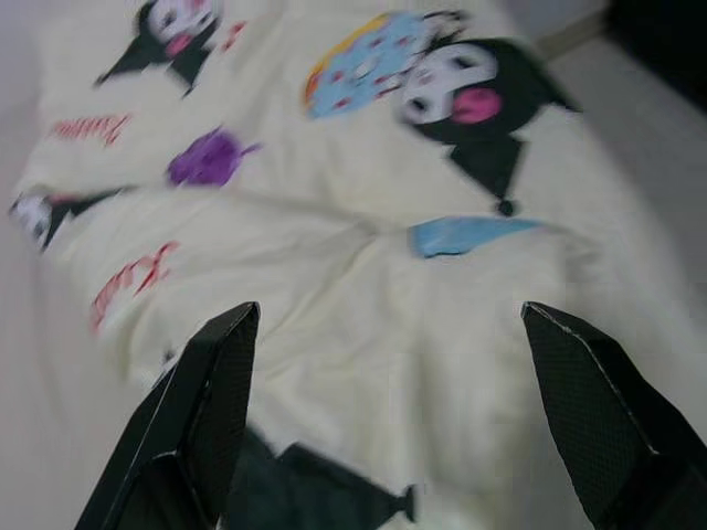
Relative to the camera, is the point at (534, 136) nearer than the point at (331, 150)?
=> yes
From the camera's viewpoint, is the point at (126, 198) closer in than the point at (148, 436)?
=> no
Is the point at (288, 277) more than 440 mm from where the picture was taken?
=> no
